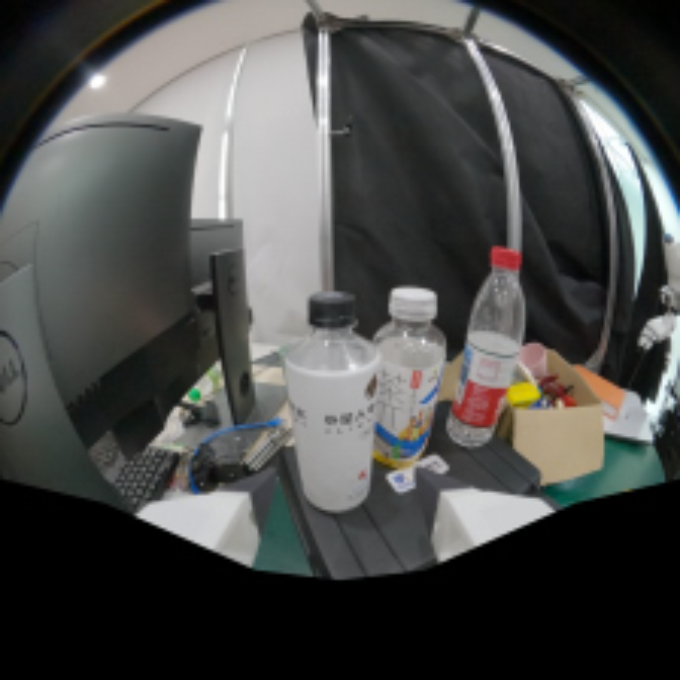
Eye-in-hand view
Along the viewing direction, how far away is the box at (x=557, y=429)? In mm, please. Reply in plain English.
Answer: The range from the camera to the box at (x=557, y=429) is 293 millimetres.
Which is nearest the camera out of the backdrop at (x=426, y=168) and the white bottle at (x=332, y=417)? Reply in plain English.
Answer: Comparing how far the backdrop at (x=426, y=168) and the white bottle at (x=332, y=417) are from the camera, the nearer is the white bottle.
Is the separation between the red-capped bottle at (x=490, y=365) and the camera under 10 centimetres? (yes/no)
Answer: no
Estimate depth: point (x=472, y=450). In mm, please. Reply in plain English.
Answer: From the viewpoint of this photo, point (x=472, y=450) is 266 millimetres away.
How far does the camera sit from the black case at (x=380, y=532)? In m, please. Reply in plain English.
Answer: From where the picture was taken, the black case at (x=380, y=532) is about 0.184 metres away.
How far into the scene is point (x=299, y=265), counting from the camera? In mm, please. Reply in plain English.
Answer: The distance between the lens and point (x=299, y=265) is 1162 millimetres.
